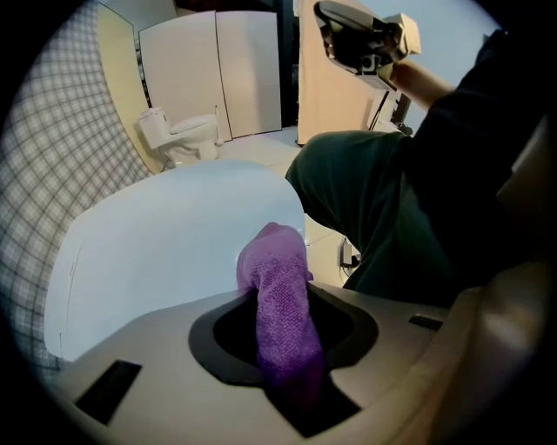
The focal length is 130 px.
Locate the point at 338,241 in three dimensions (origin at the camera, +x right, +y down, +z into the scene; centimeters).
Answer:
(31.2, 11.0, 66.6)

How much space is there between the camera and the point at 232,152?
1.289 meters

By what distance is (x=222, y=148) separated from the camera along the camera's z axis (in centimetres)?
137.6

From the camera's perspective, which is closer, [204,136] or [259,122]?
[204,136]

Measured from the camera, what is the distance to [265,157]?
1.201 metres

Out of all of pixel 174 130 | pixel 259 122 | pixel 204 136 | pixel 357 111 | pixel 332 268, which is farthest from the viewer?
pixel 259 122

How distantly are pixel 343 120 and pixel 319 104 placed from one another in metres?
0.391

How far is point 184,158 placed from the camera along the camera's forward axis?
3.550 ft

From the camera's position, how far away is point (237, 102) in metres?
1.249

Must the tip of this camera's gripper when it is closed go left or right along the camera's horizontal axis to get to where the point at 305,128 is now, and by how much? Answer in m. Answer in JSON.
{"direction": "right", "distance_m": 0.252}

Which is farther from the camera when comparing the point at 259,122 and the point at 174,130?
the point at 259,122

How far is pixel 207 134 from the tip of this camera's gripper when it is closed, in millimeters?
1389

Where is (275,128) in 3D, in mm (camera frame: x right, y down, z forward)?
(-68, -1356, 1676)

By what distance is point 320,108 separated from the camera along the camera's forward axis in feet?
3.517

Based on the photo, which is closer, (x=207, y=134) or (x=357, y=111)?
(x=207, y=134)

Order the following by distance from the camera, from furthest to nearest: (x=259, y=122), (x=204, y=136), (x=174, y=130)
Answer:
(x=259, y=122) > (x=204, y=136) > (x=174, y=130)

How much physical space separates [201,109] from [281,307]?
195.4 centimetres

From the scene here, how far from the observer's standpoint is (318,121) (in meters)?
1.172

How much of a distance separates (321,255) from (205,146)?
1.370 meters

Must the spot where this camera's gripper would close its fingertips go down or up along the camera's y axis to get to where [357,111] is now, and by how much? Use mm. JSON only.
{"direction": "up", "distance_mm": 1390}

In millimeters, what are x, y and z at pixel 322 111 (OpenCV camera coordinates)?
(445, -1153, 1106)

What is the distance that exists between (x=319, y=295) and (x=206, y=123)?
1.390m

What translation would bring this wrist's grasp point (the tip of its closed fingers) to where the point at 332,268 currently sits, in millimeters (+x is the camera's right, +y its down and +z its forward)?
(244, 177, 470)

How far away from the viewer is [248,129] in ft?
5.073

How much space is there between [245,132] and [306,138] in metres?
0.861

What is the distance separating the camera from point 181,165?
43.32 inches

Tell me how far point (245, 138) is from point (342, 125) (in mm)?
1227
